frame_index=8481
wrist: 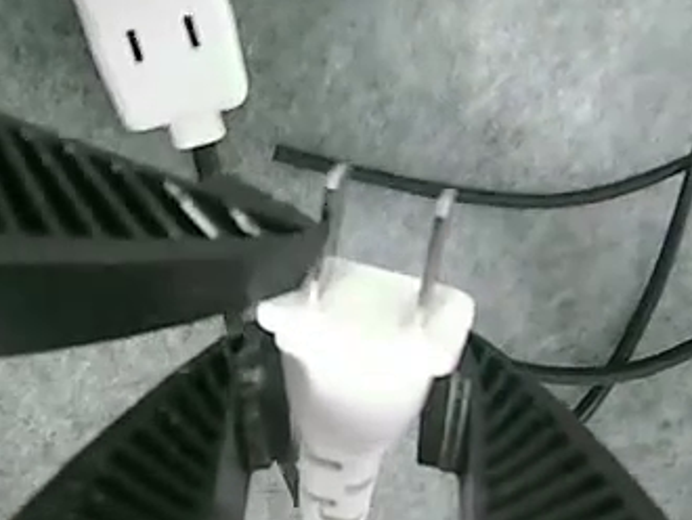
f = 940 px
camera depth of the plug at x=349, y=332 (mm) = 115
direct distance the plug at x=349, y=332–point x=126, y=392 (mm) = 140
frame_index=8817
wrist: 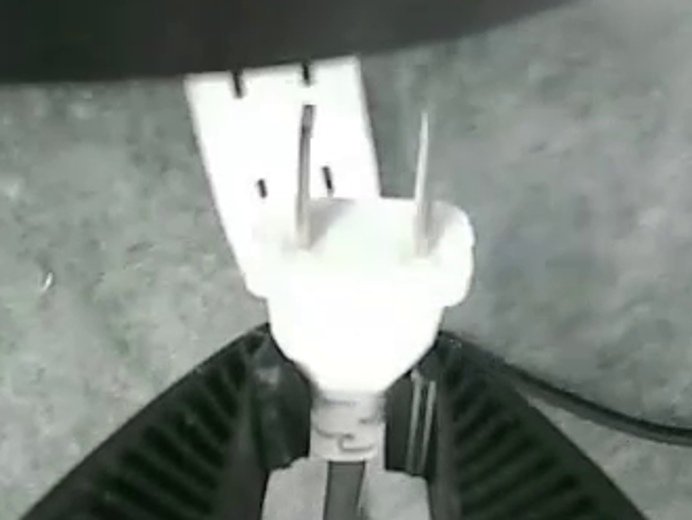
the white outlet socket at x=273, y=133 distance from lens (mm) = 168
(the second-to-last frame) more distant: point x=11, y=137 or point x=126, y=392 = point x=126, y=392
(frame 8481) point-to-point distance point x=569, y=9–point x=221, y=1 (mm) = 84
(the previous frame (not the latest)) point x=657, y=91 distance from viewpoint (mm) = 232
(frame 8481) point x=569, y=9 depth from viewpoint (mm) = 223
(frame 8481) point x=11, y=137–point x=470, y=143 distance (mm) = 153
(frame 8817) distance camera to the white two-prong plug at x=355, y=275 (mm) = 111
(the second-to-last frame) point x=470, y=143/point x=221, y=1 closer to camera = point x=221, y=1
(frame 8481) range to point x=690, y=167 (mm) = 230
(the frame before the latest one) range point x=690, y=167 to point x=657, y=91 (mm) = 21
